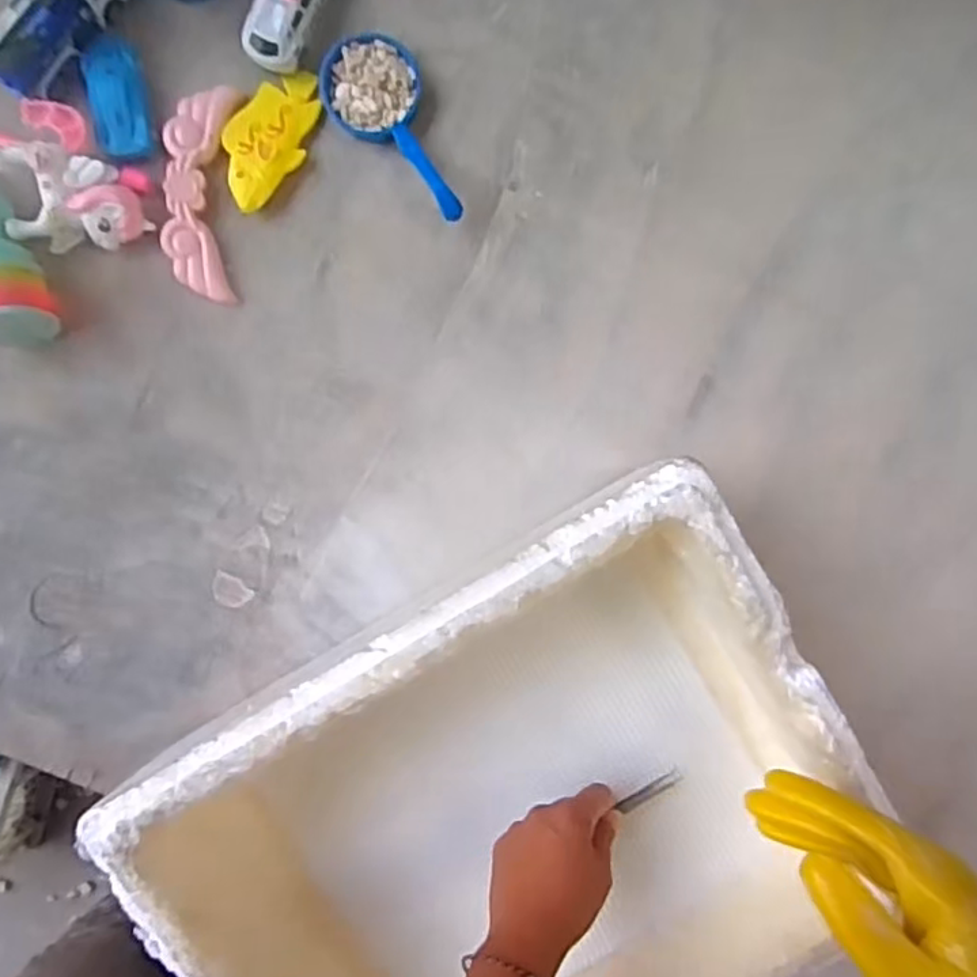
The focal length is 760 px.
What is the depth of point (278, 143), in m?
0.52
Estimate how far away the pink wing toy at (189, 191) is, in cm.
53.3
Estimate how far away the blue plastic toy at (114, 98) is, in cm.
51.6
